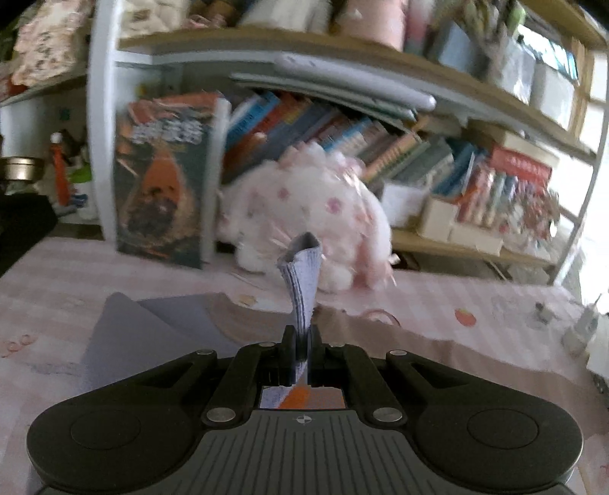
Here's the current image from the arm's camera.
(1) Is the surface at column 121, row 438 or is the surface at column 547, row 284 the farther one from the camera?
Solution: The surface at column 547, row 284.
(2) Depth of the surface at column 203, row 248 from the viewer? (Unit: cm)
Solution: 35.5 cm.
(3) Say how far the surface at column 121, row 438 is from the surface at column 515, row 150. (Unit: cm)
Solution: 64.3 cm.
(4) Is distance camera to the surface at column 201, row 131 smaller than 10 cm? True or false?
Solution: False.
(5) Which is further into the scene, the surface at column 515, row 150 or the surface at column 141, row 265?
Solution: The surface at column 515, row 150.
